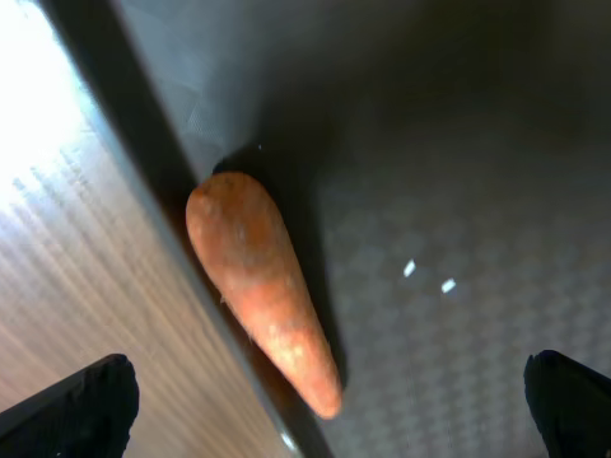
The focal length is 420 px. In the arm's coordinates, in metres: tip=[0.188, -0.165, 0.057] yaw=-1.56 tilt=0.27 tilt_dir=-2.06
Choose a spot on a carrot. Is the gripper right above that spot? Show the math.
Carrot: pixel (238, 234)
Spot straight below the gripper: (292, 261)
Error right in the image ≈ -0.015 m
Error up in the image ≈ 0.015 m
Image right, in the arm's axes = (cos(yaw), sin(yaw)) = (cos(-1.56), sin(-1.56)) = (0.011, -1.000)
Image up, in the arm's axes = (-sin(yaw), cos(yaw)) = (1.000, 0.011)
Move = error right * image right + error up * image up = -0.015 * (0.011, -1.000) + 0.015 * (1.000, 0.011) = (0.015, 0.015) m
New position = tip + move = (0.188, -0.165) + (0.015, 0.015) = (0.203, -0.150) m
Length of the move = sqrt(0.015^2 + 0.015^2) = 0.021 m
Lined up (within 0.02 m)? 0.021 >= 0.02, so no
